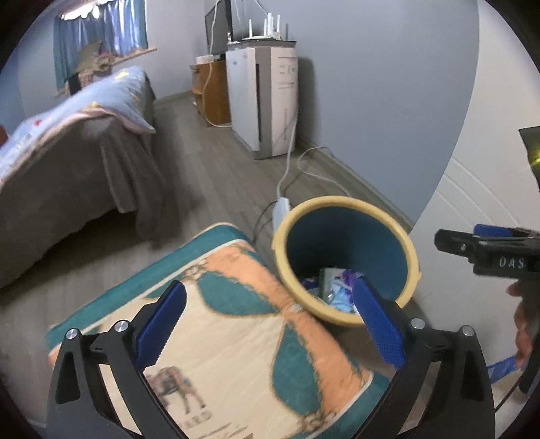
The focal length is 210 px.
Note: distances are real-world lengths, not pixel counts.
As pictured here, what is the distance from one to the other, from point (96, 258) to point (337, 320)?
33.71 inches

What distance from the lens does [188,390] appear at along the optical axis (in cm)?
20.1

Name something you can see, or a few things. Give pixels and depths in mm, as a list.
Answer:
- patterned cushion (216, 324): 271 mm
- power strip (280, 208): 682 mm

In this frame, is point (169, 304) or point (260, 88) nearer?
point (169, 304)

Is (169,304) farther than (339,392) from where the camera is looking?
No

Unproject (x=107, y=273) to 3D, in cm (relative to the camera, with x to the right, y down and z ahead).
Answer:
(-59.2, 18.2, 56.5)

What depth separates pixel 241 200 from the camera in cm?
81.2

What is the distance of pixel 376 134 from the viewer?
24.50 inches

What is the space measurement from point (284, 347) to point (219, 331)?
95mm

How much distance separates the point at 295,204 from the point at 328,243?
1.128ft

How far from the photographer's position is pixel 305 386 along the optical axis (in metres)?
0.204

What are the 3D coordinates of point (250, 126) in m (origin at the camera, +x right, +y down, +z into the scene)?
(-0.094, -0.460, 0.919)

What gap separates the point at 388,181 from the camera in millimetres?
659

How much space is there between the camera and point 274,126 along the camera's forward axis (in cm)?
91.8

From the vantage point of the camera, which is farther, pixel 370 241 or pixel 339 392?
pixel 370 241

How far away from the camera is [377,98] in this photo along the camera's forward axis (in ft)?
1.789

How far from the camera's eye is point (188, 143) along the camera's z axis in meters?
1.207

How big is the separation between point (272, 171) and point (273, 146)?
0.522 ft
